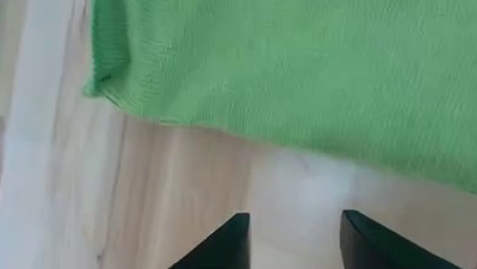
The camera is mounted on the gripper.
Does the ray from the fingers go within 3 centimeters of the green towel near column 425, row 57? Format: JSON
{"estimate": false}

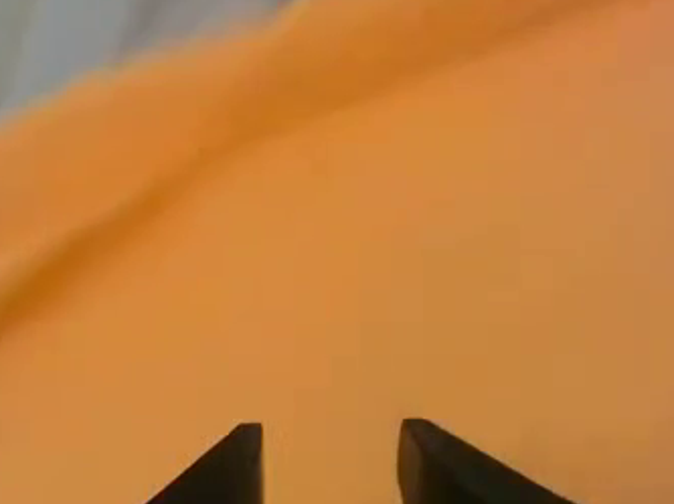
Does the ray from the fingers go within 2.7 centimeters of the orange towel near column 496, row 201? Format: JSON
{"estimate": false}

